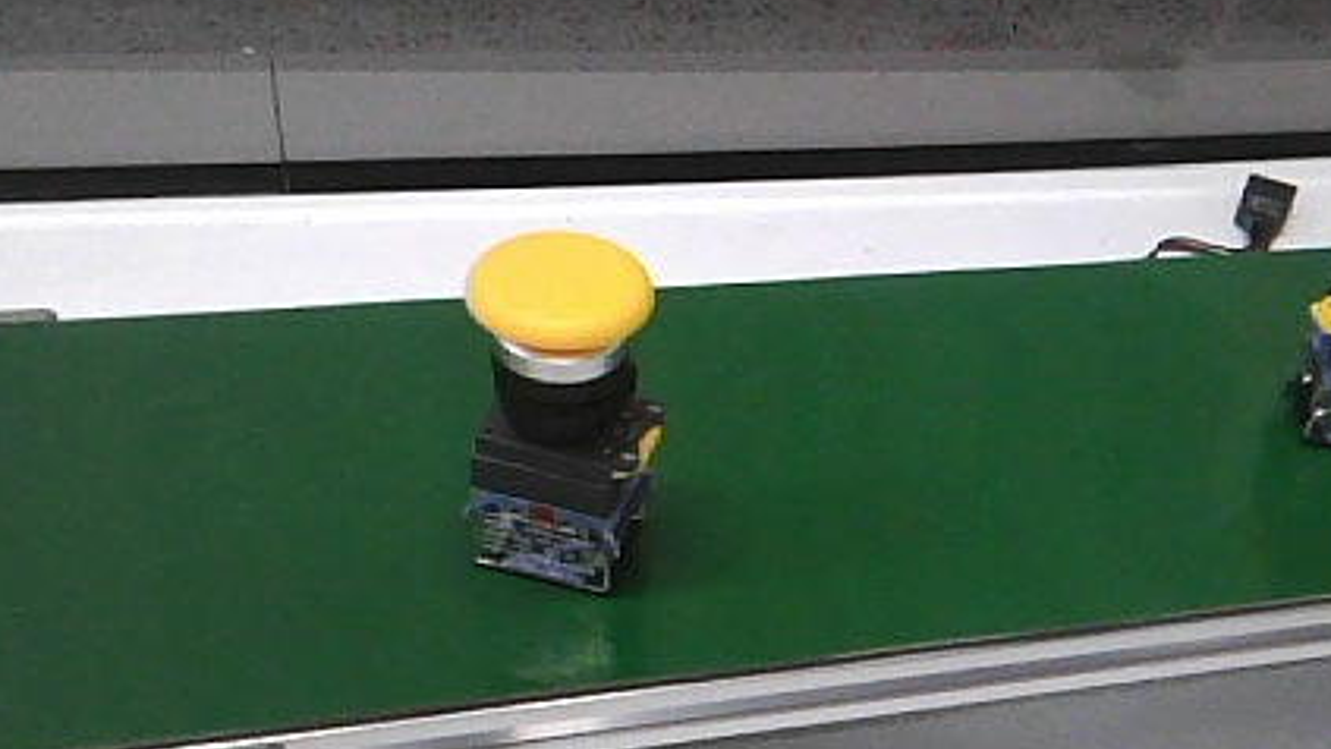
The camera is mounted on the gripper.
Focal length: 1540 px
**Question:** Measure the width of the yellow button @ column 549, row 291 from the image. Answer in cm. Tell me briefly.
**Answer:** About 3.7cm.

